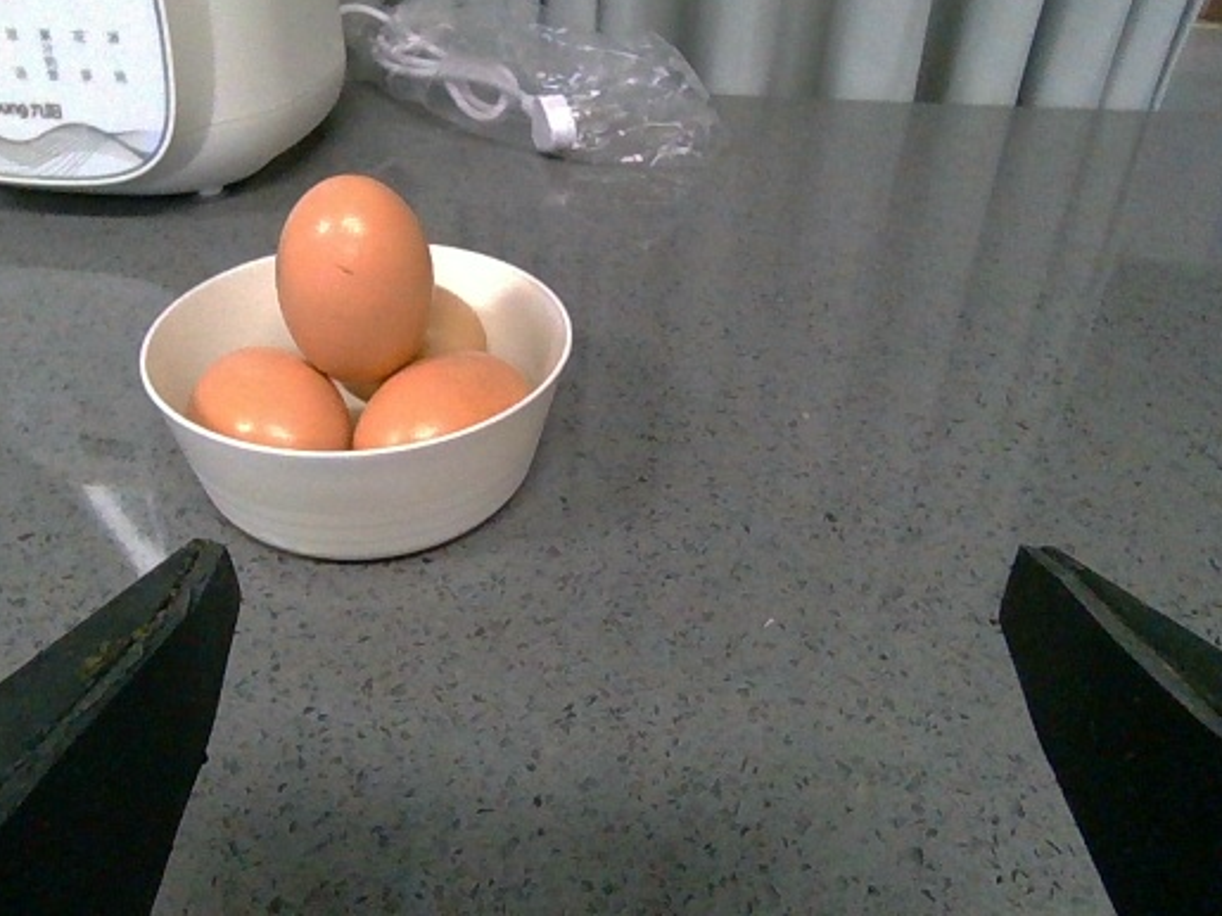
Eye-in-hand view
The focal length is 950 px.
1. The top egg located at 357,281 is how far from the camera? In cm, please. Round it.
Around 24 cm.
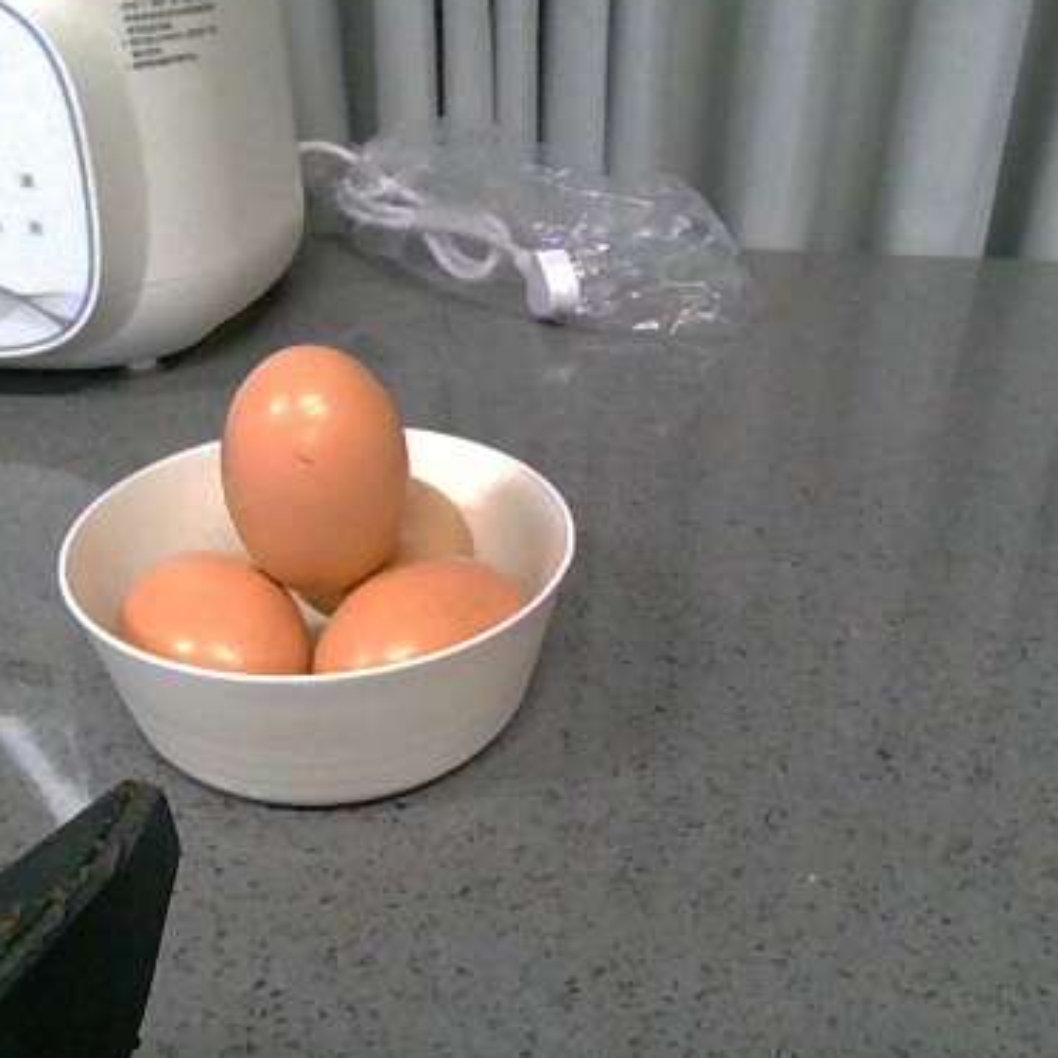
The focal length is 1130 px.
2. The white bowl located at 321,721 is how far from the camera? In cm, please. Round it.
Around 23 cm.
